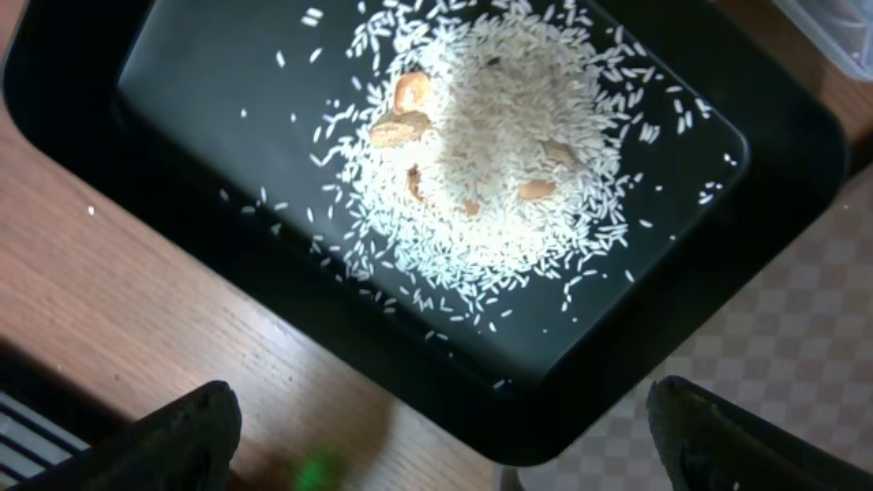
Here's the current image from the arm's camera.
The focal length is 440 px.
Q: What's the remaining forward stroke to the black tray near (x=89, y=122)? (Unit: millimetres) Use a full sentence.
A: Along the gripper's pointing direction, the black tray near (x=89, y=122) lies ahead of the fingertips by 126 mm.
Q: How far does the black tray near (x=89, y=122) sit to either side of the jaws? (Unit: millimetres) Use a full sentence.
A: The lateral offset of the black tray near (x=89, y=122) from the gripper fingertips is 154 mm to the left.
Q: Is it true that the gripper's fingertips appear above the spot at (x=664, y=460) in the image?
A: Yes.
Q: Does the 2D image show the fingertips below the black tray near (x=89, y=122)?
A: Yes.
